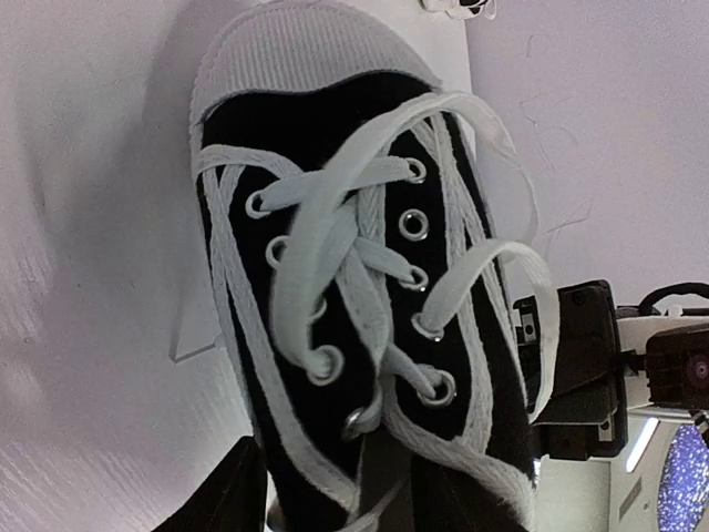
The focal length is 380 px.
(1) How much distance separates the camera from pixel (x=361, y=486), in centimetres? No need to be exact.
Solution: 8 centimetres
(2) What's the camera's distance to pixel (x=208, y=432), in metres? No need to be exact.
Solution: 0.15 metres
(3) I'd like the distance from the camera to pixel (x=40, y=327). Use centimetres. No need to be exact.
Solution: 9 centimetres
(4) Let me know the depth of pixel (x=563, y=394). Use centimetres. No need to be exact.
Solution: 16 centimetres
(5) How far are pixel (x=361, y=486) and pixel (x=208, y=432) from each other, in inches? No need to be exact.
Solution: 4 inches
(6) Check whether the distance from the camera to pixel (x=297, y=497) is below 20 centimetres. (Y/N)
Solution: Y
